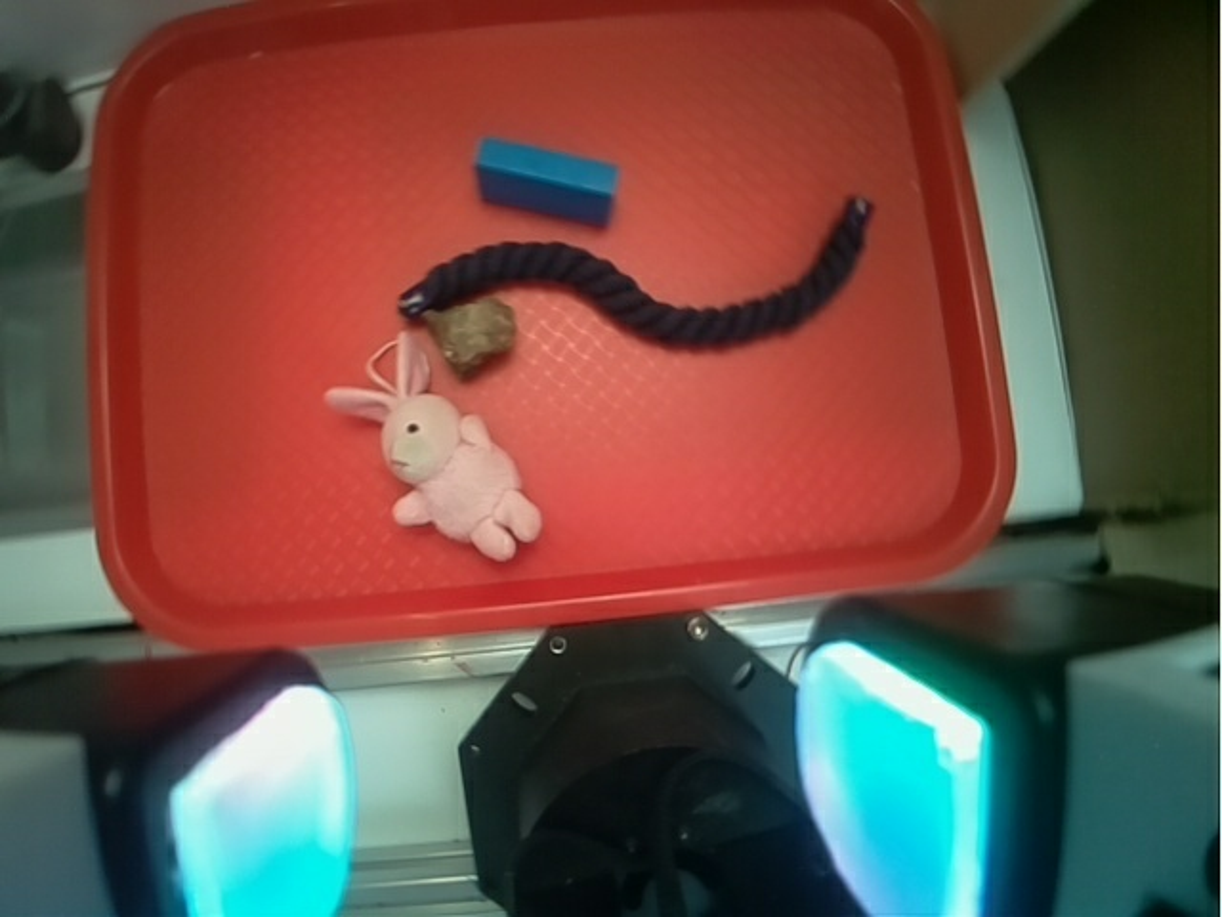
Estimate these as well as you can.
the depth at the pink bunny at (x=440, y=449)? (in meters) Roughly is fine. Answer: Relative to the camera, the pink bunny at (x=440, y=449) sits at a depth of 0.25 m.
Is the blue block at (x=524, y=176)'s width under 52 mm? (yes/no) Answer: yes
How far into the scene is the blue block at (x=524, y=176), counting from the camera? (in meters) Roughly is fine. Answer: The camera sees the blue block at (x=524, y=176) at a depth of 0.26 m.
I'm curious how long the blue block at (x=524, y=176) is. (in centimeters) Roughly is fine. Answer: The true length of the blue block at (x=524, y=176), not its pixel size, is 6 cm.
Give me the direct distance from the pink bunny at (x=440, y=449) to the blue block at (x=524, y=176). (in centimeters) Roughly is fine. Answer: As the crow flies, the pink bunny at (x=440, y=449) to the blue block at (x=524, y=176) is 12 cm.
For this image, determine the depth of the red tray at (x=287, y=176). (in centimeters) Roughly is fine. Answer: The red tray at (x=287, y=176) is at a depth of 29 cm.
